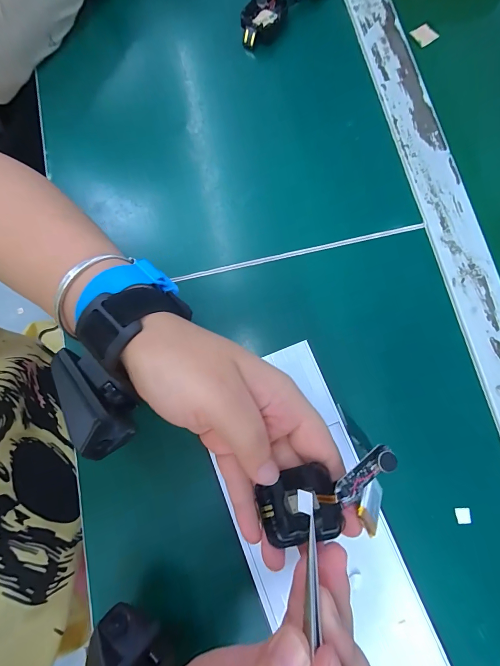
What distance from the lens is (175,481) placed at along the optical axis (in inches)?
9.05

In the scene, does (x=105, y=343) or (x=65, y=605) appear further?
(x=65, y=605)

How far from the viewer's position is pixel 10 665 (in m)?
0.182

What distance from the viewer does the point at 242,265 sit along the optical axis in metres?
0.248

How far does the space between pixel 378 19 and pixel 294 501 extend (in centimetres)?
40.8

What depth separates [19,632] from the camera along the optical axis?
18.6 centimetres

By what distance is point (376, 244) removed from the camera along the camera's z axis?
0.810ft

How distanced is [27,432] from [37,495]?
4.9 cm

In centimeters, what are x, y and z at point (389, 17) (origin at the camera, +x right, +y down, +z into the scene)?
(12.9, -29.2, 28.6)

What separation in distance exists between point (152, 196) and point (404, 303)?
49.7cm

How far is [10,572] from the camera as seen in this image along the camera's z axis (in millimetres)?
192

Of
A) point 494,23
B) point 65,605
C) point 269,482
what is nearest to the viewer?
point 269,482

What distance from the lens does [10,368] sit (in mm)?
243

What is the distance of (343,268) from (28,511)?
30.2 cm

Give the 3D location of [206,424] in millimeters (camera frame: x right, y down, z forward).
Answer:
(-19, 41, 138)

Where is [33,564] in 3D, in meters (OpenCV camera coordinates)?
(-0.142, 0.152, 0.203)

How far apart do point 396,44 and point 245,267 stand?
0.831 ft

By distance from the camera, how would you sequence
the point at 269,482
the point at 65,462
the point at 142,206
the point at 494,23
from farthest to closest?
the point at 142,206 > the point at 494,23 > the point at 65,462 > the point at 269,482

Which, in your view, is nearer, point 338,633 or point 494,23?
point 338,633

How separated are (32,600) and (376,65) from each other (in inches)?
19.23

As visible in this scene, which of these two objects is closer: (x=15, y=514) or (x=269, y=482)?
(x=269, y=482)

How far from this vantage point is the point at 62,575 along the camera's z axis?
0.219 metres

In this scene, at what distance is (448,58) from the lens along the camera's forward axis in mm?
292
